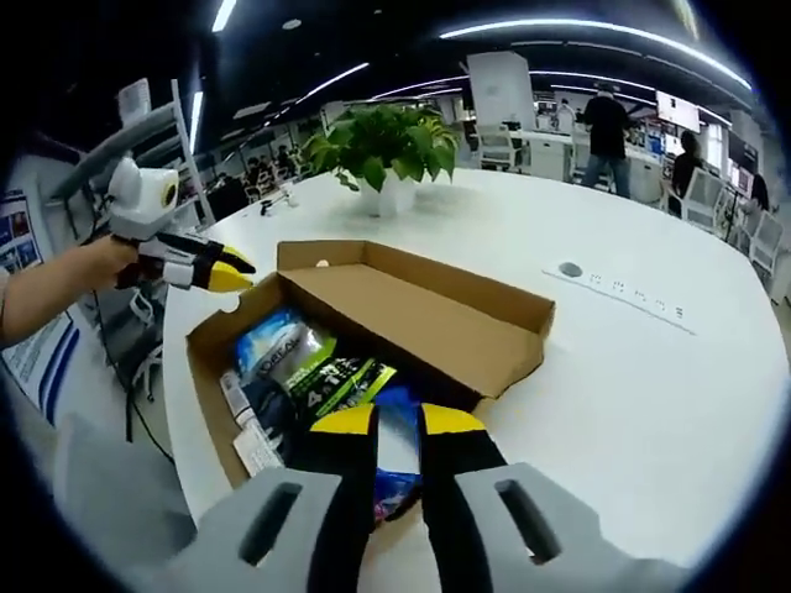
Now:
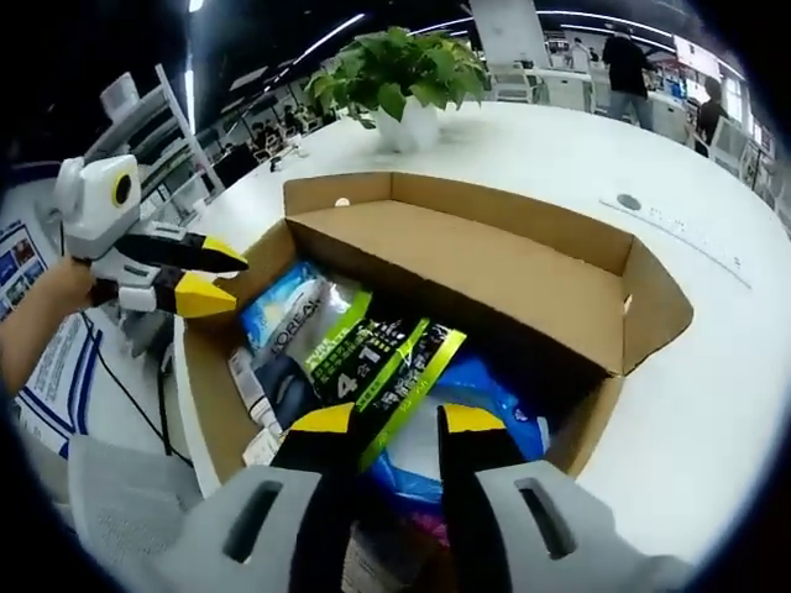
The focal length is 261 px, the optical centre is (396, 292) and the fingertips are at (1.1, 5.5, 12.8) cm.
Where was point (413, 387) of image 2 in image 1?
[358, 400]
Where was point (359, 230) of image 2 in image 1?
[332, 290]
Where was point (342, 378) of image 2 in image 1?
[312, 394]
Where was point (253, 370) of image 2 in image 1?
[241, 387]
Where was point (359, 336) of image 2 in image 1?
[325, 368]
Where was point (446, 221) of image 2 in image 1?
[403, 288]
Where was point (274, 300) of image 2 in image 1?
[262, 336]
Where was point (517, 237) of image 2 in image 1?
[456, 303]
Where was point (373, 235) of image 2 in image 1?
[343, 296]
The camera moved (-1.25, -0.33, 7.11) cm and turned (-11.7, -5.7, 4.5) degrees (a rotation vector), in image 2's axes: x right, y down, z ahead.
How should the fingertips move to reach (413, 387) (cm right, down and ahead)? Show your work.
Match in image 1: (358, 400)
Lens distortion: too large to triangulate
Depth ~ 12.2 cm
Right of the camera ~ 0.8 cm
Down from the camera ~ 4.7 cm
From the fingertips = (right, down, depth) - fingertips = (0.8, 4.7, 12.2) - (1.1, 5.5, 12.8) = (-0.3, -0.8, -0.6) cm
Would the fingertips close on that exact spot? yes
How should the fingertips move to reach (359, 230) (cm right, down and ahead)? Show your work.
Match in image 1: (332, 290)
Lens distortion: too large to triangulate
Depth ~ 20.3 cm
Right of the camera ~ -3.0 cm
Down from the camera ~ -5.0 cm
From the fingertips = (right, down, depth) - fingertips = (-3.0, -5.0, 20.3) - (1.1, 5.5, 12.8) = (-4.1, -10.5, 7.5) cm
Would the fingertips close on that exact spot? no
